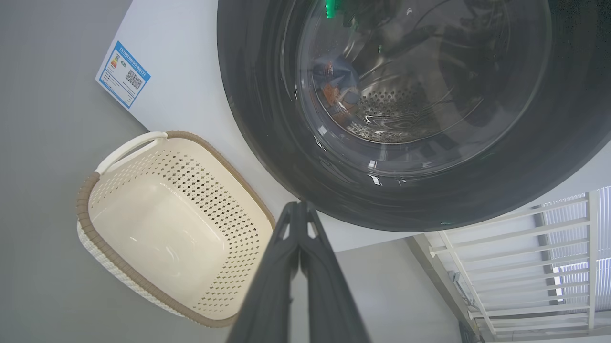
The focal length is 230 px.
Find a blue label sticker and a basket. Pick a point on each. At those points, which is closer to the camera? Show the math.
Blue label sticker: at (123, 73), depth ≈ 38.3 cm
Basket: at (201, 181), depth ≈ 45.7 cm
Compare the depths: 38.3 < 45.7
Answer: blue label sticker
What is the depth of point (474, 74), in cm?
30.0
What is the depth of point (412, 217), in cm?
37.1
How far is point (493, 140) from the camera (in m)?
0.302
